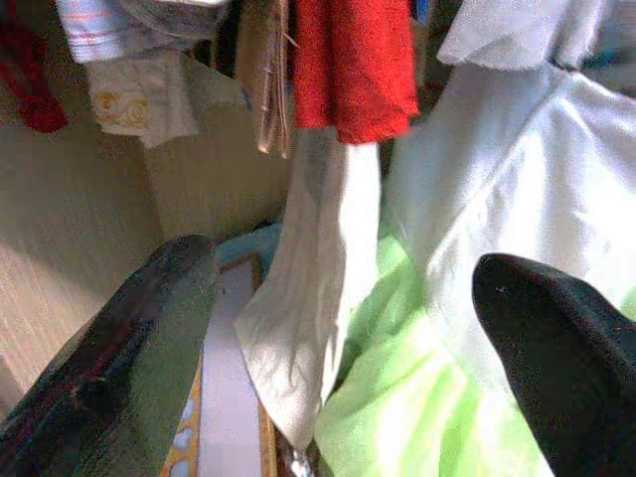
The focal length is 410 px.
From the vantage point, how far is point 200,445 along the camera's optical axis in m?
0.486

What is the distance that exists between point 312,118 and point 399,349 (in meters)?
0.257

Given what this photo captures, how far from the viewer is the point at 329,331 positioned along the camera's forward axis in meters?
0.383

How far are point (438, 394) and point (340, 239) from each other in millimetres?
157

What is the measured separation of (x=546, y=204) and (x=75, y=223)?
1.599 feet

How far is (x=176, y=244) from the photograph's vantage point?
9.0 centimetres

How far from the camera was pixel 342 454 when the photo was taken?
0.328m

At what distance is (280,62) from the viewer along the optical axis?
0.159 meters

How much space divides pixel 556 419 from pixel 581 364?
0.014m

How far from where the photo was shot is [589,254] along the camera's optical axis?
264mm

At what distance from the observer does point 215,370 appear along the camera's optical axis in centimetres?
54.5

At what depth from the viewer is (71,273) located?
470mm

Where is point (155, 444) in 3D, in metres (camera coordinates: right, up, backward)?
(-0.029, -0.036, -0.071)

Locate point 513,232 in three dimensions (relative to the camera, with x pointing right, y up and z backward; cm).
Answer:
(14.9, 0.6, -31.1)

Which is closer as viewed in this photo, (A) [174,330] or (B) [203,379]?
(A) [174,330]

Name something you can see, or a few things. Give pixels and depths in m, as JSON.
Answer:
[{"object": "white garment", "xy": [307, 298], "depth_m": 0.475}]

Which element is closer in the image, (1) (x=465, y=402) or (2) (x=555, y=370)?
(2) (x=555, y=370)

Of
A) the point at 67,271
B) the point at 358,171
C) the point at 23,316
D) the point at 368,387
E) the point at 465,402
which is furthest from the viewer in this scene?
the point at 67,271
